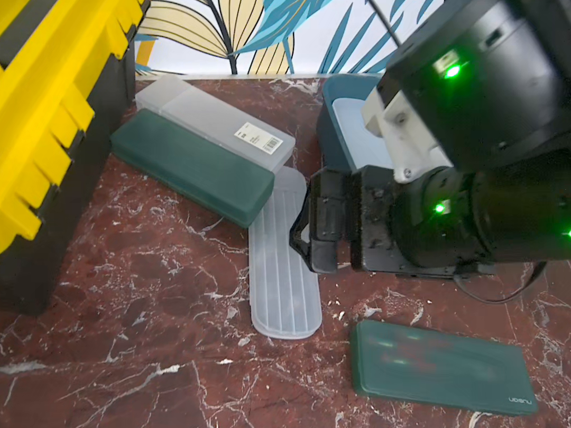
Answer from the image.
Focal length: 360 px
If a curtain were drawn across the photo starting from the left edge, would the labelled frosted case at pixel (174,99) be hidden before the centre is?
yes
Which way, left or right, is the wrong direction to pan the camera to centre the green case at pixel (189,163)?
right
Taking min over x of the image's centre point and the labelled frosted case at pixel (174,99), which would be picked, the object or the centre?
the object
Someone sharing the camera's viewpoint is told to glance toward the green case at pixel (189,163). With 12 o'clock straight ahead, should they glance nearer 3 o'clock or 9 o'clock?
9 o'clock
